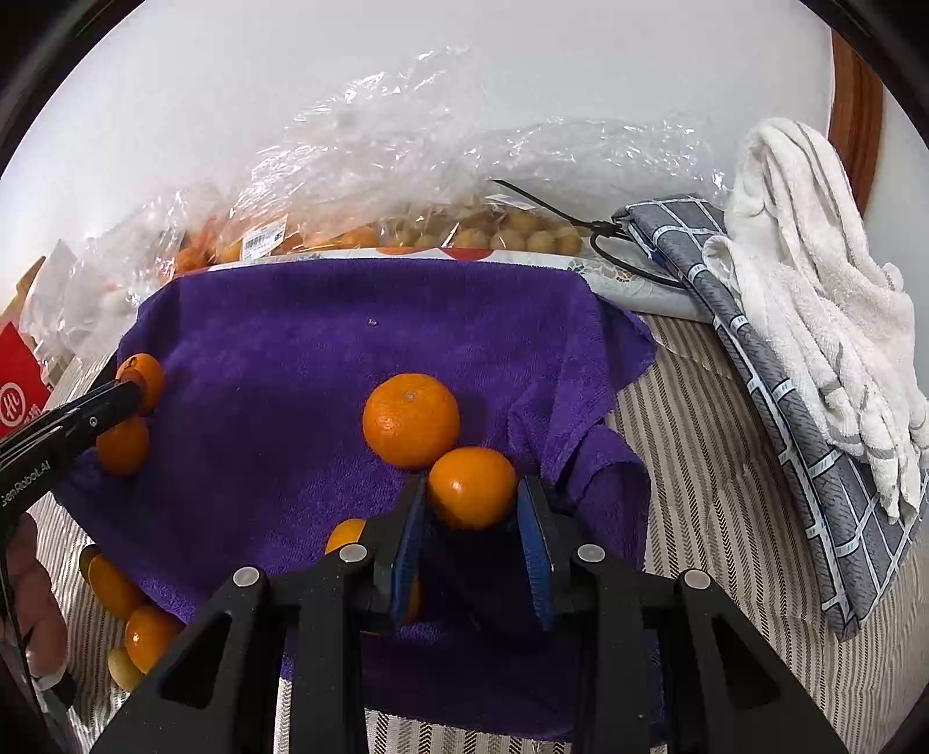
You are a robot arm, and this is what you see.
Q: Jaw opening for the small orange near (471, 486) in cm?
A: 2.9cm
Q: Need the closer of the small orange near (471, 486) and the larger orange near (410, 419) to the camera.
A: the small orange
